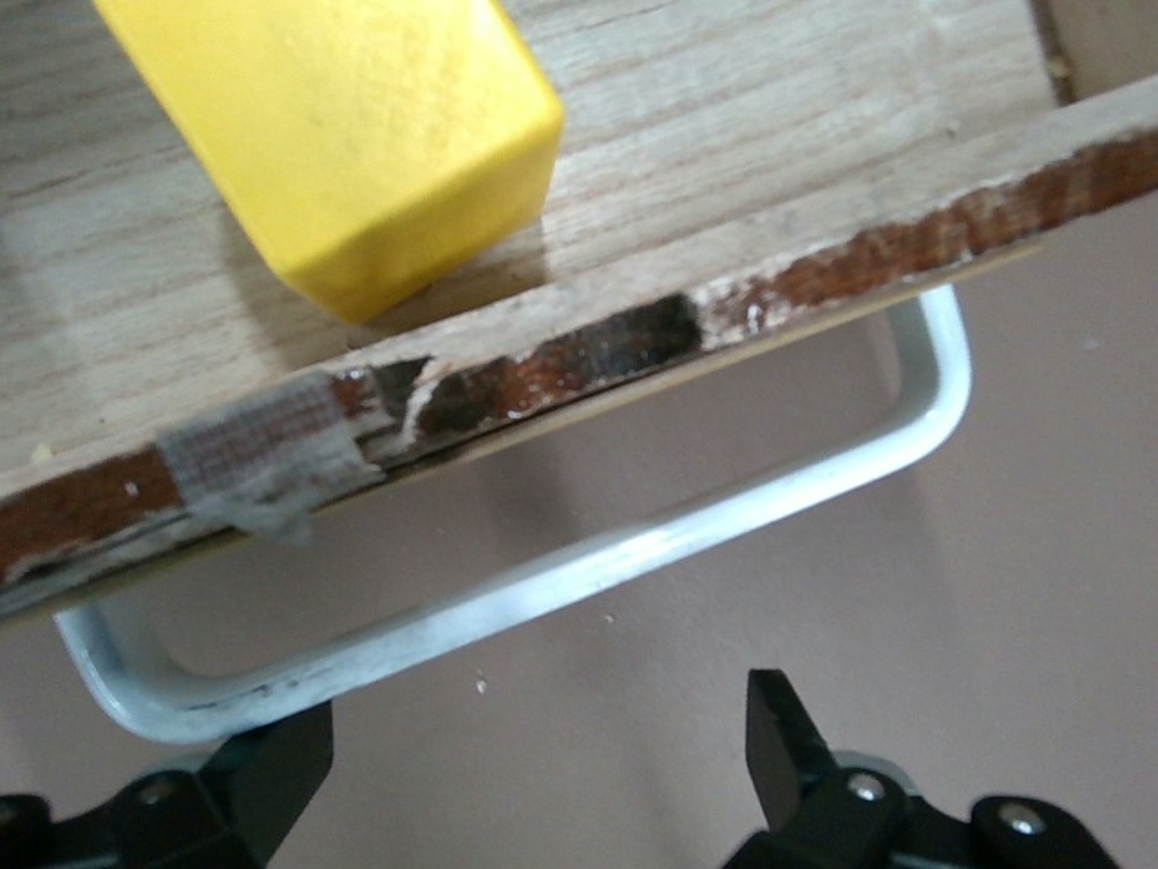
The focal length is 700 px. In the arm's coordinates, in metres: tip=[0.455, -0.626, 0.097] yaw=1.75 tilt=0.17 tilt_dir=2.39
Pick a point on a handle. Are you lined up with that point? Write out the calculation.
Handle: pixel (543, 578)
Spot straight below the gripper: (521, 609)
Gap right in the picture: about -0.001 m
Gap up in the picture: about 0.037 m
Picture right, in the arm's axes = (cos(yaw), sin(yaw)) = (cos(1.75), sin(1.75)) = (-0.178, 0.984)
Picture up, in the arm's axes = (-sin(yaw), cos(yaw)) = (-0.984, -0.178)
Move = gap right * picture right + gap up * picture up = -0.001 * (-0.178, 0.984) + 0.037 * (-0.984, -0.178) = (-0.036, -0.008) m
Target = tip + move = (0.455, -0.626) + (-0.036, -0.008) = (0.419, -0.634) m
Distance to move = sqrt((-0.036)^2 + (-0.008)^2) = 0.037 m
Lined up (within 0.02 m)? 0.037 >= 0.02, so no
